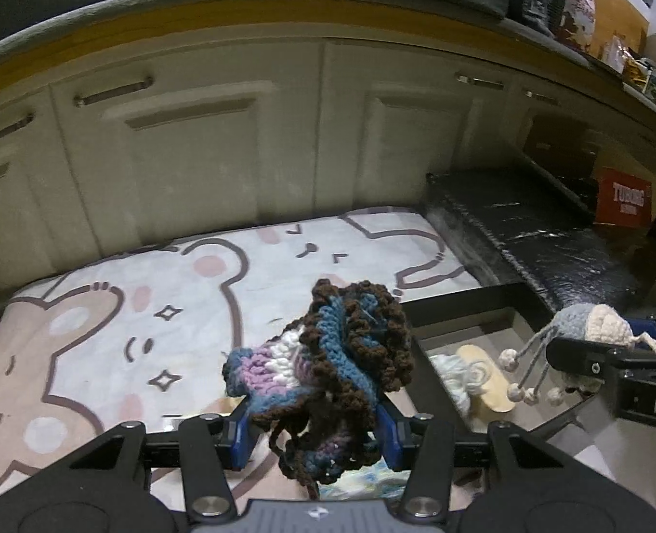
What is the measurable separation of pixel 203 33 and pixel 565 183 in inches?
29.22

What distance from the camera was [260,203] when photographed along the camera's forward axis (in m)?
0.55

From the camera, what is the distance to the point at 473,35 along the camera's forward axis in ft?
1.39

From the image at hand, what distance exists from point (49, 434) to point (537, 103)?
922mm

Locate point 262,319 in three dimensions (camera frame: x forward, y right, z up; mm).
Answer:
(415, -77, -62)

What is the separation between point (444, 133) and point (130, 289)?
1.797ft

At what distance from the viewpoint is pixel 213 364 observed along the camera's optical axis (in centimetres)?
36.2

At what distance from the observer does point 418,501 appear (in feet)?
0.19

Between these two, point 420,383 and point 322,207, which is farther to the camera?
point 322,207

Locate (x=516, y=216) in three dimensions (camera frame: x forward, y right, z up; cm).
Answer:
(50.4, 29.1, 8.6)

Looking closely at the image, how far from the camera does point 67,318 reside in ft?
1.29

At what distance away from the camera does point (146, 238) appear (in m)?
0.50

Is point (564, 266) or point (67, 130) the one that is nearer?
point (67, 130)

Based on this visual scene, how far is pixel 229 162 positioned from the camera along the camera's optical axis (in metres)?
0.48

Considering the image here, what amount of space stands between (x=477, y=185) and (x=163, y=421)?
56.9 cm

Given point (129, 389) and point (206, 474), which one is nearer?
point (206, 474)

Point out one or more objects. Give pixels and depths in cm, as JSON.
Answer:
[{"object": "black box", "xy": [458, 299], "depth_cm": 38.9}, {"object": "bear-print mat", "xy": [164, 299], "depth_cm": 43.0}, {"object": "toy", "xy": [593, 325], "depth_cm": 15.9}]

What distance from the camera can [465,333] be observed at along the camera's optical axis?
1.386 ft
